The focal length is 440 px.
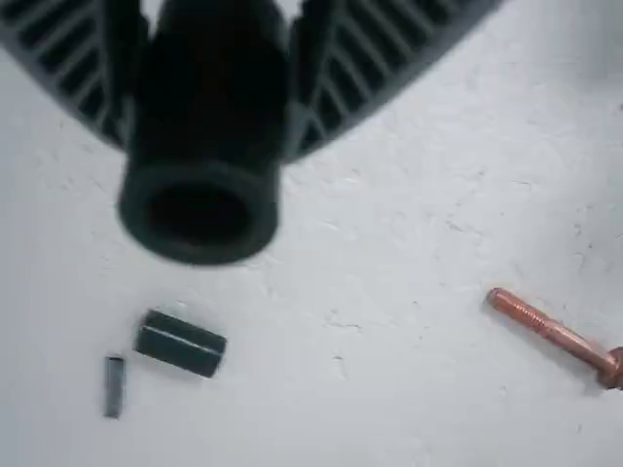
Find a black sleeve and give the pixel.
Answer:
[199,209]

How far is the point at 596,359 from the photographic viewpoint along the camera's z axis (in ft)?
0.91

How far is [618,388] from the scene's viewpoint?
27.5 centimetres
